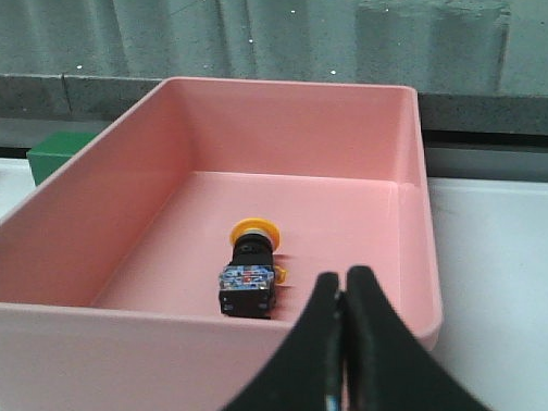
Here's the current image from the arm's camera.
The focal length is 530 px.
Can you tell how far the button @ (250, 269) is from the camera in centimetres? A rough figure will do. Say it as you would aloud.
Thirty-seven centimetres.
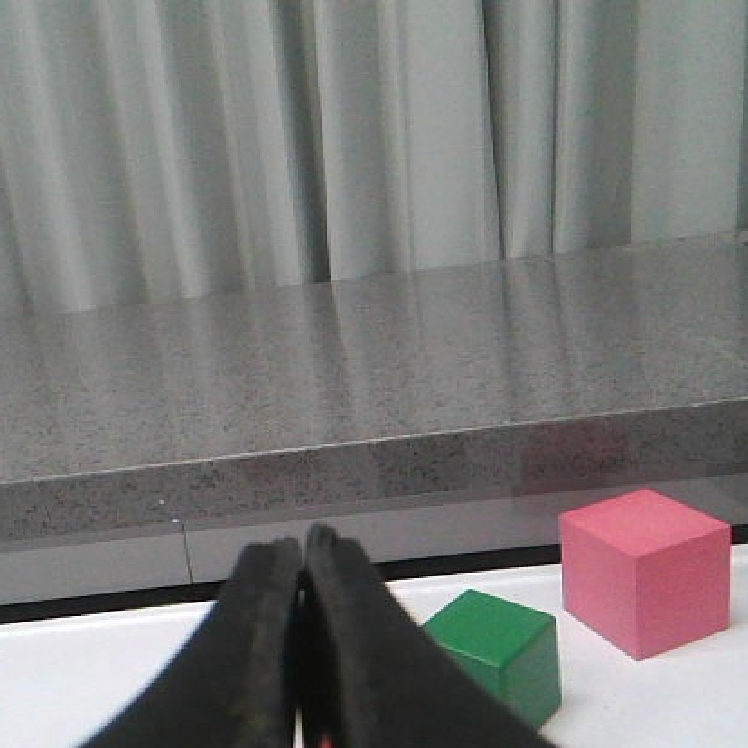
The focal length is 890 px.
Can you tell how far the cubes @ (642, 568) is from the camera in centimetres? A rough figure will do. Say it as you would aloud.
Forty-four centimetres.
